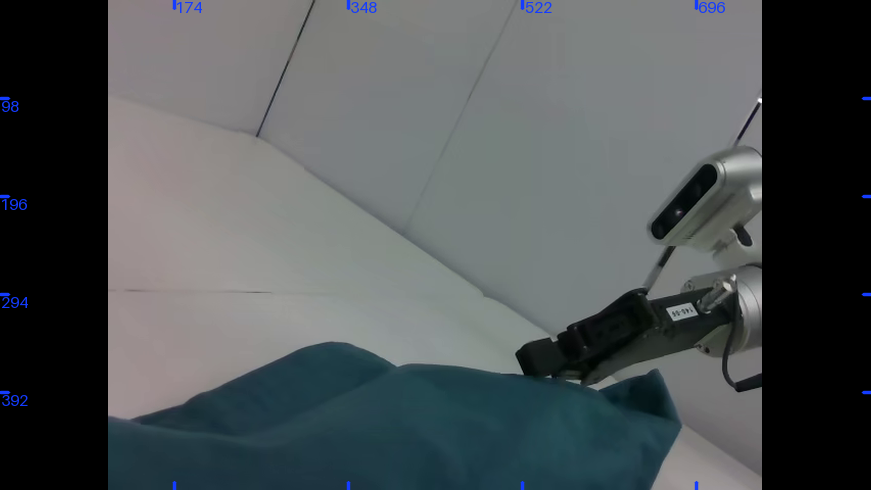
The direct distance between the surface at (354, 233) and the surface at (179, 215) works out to thirty centimetres.
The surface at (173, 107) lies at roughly one hundred four centimetres from the camera.
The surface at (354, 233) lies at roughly eighty-nine centimetres from the camera.
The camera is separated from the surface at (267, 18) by one hundred nine centimetres.
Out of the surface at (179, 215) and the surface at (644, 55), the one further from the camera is the surface at (644, 55).
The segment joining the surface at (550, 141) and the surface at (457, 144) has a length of fifteen centimetres.
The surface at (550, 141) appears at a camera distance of ninety-two centimetres.
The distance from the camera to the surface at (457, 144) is one hundred centimetres.
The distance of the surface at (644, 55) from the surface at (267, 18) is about sixty-three centimetres.
